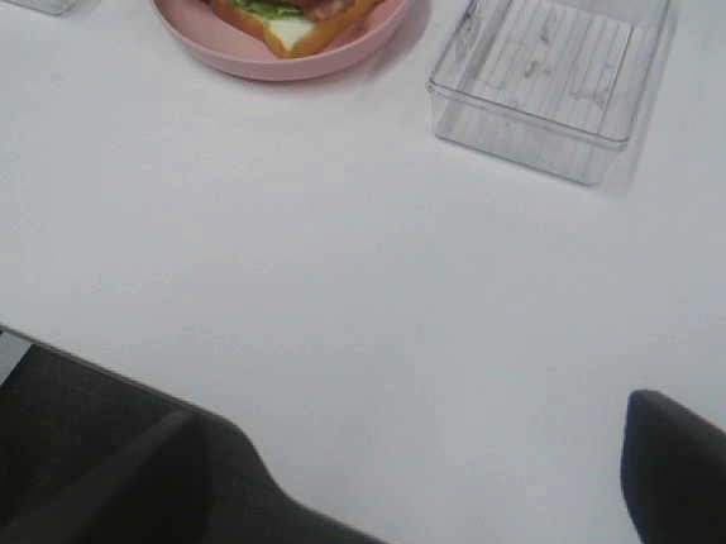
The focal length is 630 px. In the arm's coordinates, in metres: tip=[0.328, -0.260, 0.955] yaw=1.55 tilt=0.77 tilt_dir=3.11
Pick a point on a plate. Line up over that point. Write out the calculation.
Plate: pixel (223, 47)
Where the gripper would land: (388, 512)
Gap right in the image ≈ -0.125 m
Gap up in the image ≈ 0.329 m
Image right, in the arm's axes = (cos(yaw), sin(yaw)) = (cos(1.55), sin(1.55)) = (0.021, 1.000)
Image up, in the arm's axes = (-sin(yaw), cos(yaw)) = (-1.000, 0.021)
Move = gap right × image right + gap up × image up = -0.125 × (0.021, 1.000) + 0.329 × (-1.000, 0.021) = (-0.332, -0.118) m
Goal = tip + move = (0.328, -0.260) + (-0.332, -0.118) = (-0.004, -0.378) m
Length of the move = √((-0.332)² + (-0.118)²) = 0.352 m
Already lined up (within 0.02 m)? 0.352 ≥ 0.02, so no
